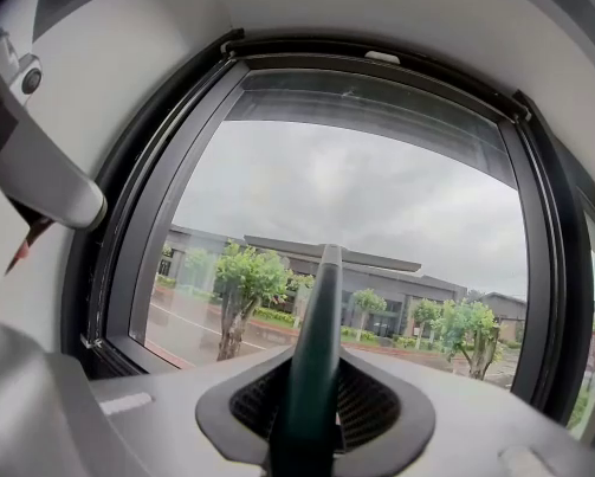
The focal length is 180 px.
- point (x=349, y=154) distance from viewpoint: 14.1 in
- lens-to-point (x=314, y=300) distance: 4.3 in
- point (x=355, y=376) depth (from camera): 2.5 in
- point (x=317, y=122) z-depth: 14.9 in
- closer to camera (point (x=382, y=366) vs point (x=249, y=97)): Point (x=382, y=366)
